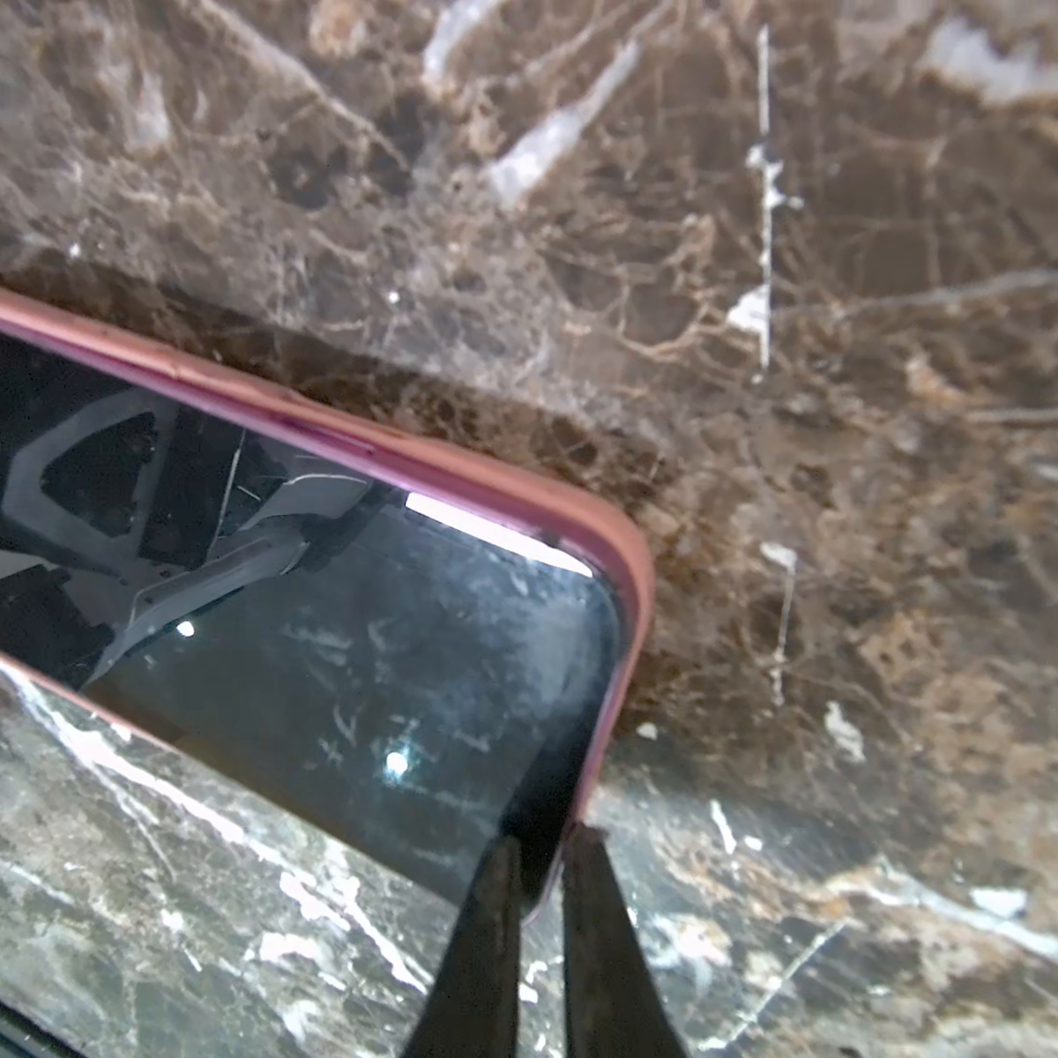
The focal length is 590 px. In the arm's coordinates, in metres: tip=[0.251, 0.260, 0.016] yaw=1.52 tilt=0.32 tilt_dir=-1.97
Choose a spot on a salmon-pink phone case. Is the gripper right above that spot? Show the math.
Salmon-pink phone case: at (516, 497)
Where the gripper would land: (562, 784)
Error right in the image ≈ -0.005 m
Error up in the image ≈ 0.055 m
Image right, in the arm's axes = (cos(yaw), sin(yaw)) = (cos(1.52), sin(1.52)) = (0.051, 0.999)
Image up, in the arm's axes = (-sin(yaw), cos(yaw)) = (-0.999, 0.051)
Move = error right * image right + error up * image up = -0.005 * (0.051, 0.999) + 0.055 * (-0.999, 0.051) = (-0.055, -0.002) m
New position = tip + move = (0.251, 0.260) + (-0.055, -0.002) = (0.196, 0.258) m
Distance to move = sqrt((-0.055)^2 + (-0.002)^2) = 0.055 m
Lined up (within 0.02 m)? 0.055 >= 0.02, so no
